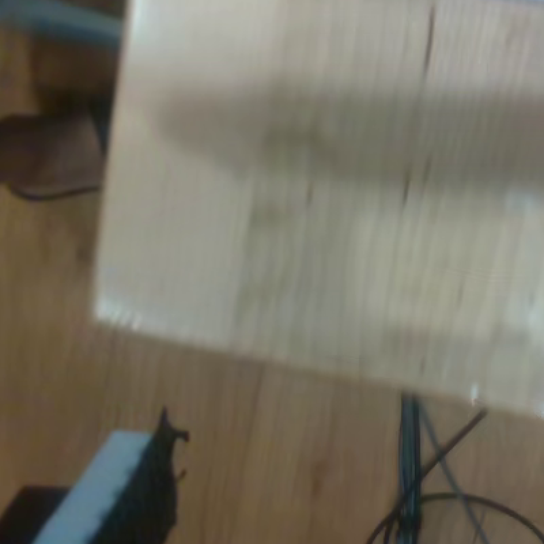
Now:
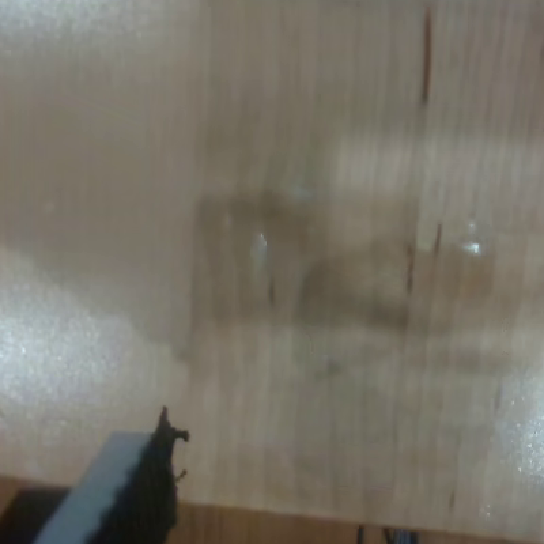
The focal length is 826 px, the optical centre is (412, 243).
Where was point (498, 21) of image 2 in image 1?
[478, 17]
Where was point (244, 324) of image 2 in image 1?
[286, 220]
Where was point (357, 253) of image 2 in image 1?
[370, 173]
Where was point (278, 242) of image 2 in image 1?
[316, 162]
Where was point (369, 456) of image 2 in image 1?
[366, 326]
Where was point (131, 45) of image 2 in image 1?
[232, 18]
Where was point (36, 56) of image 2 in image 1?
[168, 21]
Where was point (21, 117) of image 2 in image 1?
[153, 62]
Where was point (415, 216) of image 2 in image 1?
[413, 149]
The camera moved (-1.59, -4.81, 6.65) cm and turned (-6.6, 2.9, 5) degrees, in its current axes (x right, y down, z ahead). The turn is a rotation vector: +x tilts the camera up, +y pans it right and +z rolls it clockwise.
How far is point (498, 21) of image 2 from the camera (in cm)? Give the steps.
In image 1: (478, 17)
Lens distortion: small
Without the rotation = (478, 17) rotated by (6.6, -2.9, -5) degrees = (413, -92)
Parallax in y = -92 - 21 = -113 px
Pixels from centre = -92 - 243 = -335 px
Depth = (focal length * move down - pixels from centre * move ahead) / parallax = (826 * (-4.81) - (-335) * 6.65) / (-113) = (-3973.06 - (-2227.75)) / (-113) = -1745.31 / (-113) = 15.4 cm
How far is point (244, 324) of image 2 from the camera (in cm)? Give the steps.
In image 1: (286, 220)
Lens distortion: small
Without the rotation = (286, 220) rotated by (6.6, -2.9, -5) degrees = (236, 137)
Parallax in y = 137 - 324 = -187 px
Pixels from centre = 137 - 243 = -106 px
Depth = (focal length * move down - pixels from centre * move ahead) / parallax = (826 * (-4.81) - (-106) * 6.65) / (-187) = (-3973.06 - (-704.9)) / (-187) = -3268.16 / (-187) = 17.5 cm
